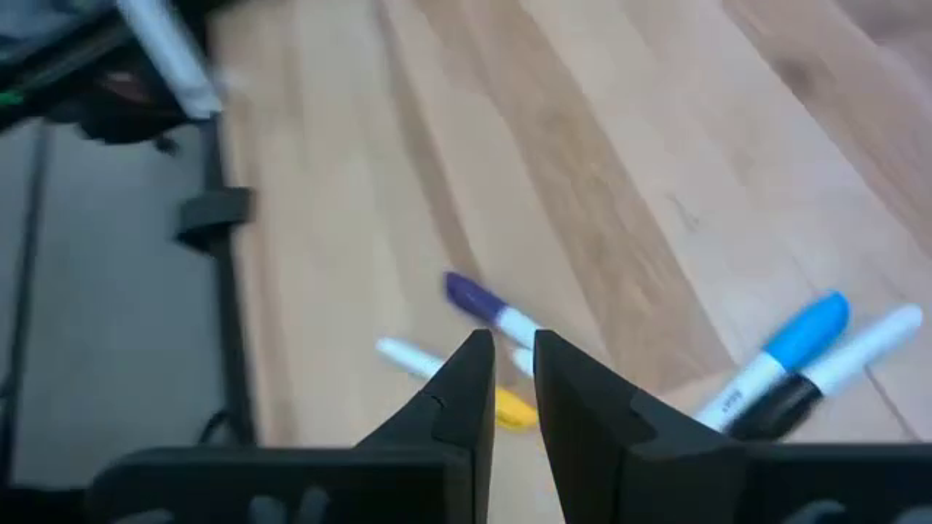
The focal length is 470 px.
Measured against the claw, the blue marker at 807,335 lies right.
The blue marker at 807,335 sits 19 centimetres from the camera.
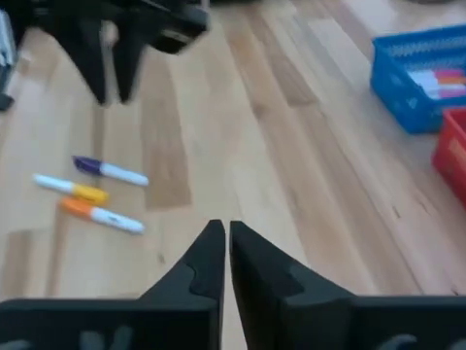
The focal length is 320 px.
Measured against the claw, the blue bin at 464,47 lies right.
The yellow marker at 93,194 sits 30 centimetres from the camera.
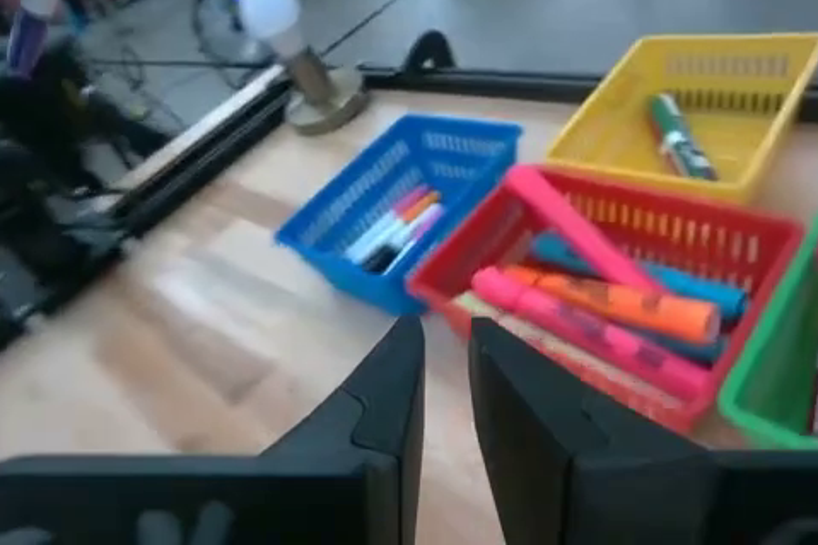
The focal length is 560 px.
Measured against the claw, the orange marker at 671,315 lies right.
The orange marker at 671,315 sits 25 centimetres from the camera.
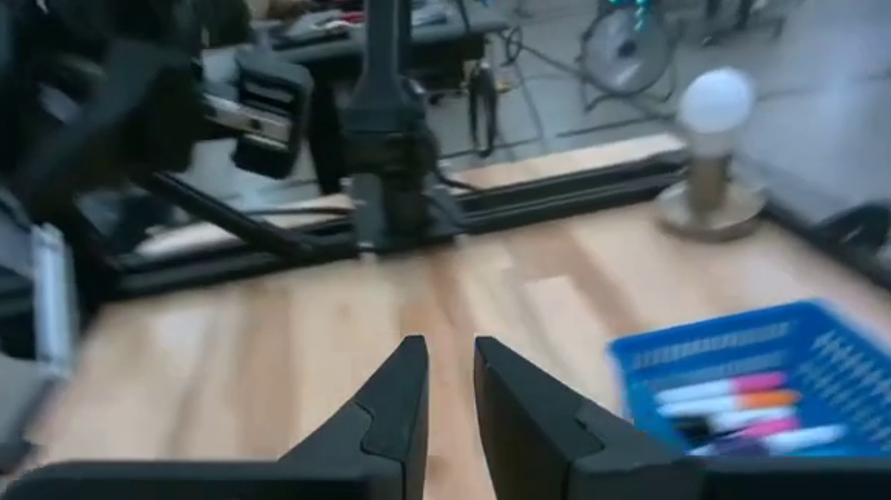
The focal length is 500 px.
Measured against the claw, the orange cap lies right.
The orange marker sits 33 centimetres from the camera.
